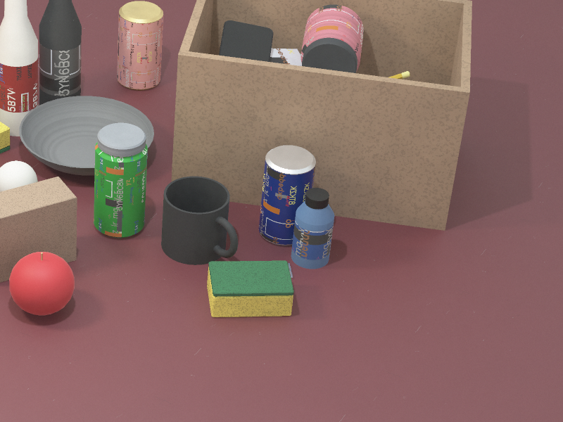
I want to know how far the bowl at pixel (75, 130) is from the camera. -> Approximately 2.23m.
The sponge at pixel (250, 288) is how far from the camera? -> Maybe 1.92m.
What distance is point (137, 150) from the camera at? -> Maybe 1.97m.
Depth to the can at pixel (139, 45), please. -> Roughly 2.30m.
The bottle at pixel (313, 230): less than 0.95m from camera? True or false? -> False.
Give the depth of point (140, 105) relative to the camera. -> Roughly 2.32m.
